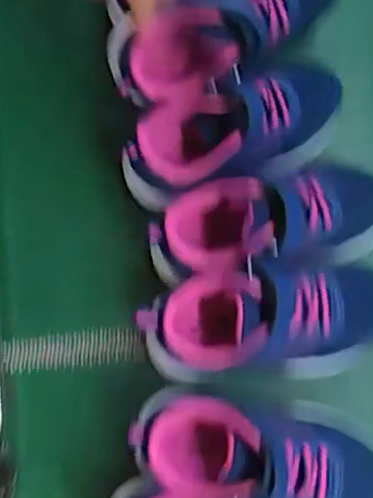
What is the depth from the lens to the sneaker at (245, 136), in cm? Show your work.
Edge pixels: (121, 171), (342, 96)
Physical size across the line of sight ≈ 16.6 cm
Size in the image = √((342 - 121)² + (171 - 96)²) = 233 px
Focal length ≈ 600 px
Distance = focal length × physical size / size in the image = 600 × 16.6 / 233 = 42.7 cm
